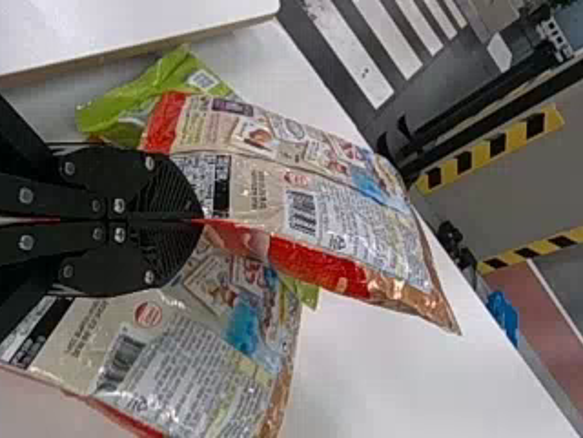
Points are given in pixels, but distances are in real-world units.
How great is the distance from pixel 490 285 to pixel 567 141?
3.317 ft

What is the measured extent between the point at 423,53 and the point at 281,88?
333.6cm

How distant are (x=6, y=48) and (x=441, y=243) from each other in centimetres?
213.4

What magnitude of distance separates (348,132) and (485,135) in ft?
5.797

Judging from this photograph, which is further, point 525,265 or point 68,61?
point 525,265

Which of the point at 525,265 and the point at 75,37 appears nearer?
the point at 75,37

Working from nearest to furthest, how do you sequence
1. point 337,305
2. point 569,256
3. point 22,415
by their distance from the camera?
point 22,415 → point 337,305 → point 569,256

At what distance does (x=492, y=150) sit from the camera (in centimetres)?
194.0

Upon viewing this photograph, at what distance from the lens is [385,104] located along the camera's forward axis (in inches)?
95.40

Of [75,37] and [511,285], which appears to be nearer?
[75,37]

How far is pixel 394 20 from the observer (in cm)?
320.1

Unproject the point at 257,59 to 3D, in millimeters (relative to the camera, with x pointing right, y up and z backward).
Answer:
(-41, 196, -489)

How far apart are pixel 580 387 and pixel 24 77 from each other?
359.5 cm

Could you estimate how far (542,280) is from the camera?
306.6 cm

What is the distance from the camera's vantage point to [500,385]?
22.79 inches

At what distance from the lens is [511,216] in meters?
2.055

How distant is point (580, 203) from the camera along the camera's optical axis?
1849mm

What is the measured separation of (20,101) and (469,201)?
2193 mm

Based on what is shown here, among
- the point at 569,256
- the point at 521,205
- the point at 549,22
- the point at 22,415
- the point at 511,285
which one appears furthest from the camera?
the point at 549,22

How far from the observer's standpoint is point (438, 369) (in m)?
0.502

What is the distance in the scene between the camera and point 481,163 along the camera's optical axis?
6.534 ft

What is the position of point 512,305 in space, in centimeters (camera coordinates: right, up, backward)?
(133.7, -52.4, -228.7)

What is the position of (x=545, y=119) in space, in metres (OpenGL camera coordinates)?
(1.191, 0.467, -1.756)
